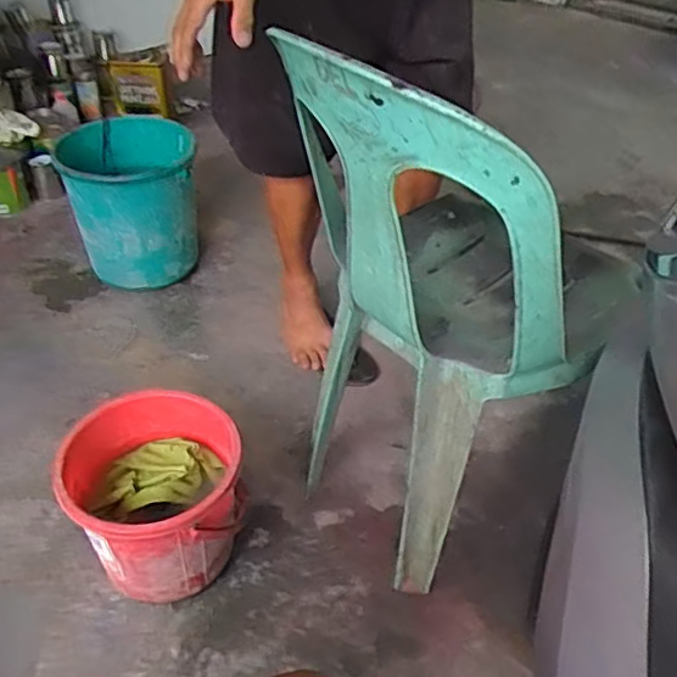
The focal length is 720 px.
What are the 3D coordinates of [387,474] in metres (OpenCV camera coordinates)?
(0.086, 0.236, 1.242)

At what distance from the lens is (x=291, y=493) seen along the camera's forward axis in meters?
1.20

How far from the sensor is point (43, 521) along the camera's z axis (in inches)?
45.64

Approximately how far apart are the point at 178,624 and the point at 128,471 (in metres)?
0.23

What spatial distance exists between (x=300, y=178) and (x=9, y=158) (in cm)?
110.9

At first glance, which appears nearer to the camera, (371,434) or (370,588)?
(370,588)

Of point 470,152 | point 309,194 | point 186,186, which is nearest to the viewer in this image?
point 470,152

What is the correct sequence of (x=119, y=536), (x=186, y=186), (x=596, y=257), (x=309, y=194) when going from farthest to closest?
(x=186, y=186) → (x=309, y=194) → (x=596, y=257) → (x=119, y=536)

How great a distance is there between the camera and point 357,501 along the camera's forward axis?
118.9 centimetres

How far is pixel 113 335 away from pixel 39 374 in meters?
0.17

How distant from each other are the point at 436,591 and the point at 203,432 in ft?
1.37

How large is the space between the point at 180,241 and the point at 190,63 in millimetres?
730

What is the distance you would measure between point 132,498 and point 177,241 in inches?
27.68

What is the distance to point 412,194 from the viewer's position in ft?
3.91

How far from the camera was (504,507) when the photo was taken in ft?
3.85

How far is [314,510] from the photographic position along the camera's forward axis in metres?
1.17

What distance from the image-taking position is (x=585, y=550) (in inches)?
22.84

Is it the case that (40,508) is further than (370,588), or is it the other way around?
(40,508)

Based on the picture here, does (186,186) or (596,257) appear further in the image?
(186,186)

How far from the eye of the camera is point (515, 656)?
3.262 feet

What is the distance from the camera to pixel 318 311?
58.02 inches

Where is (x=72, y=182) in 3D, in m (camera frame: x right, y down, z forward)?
(-0.545, -0.321, 1.467)

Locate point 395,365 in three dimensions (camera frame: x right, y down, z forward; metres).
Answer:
(0.113, 0.055, 1.431)
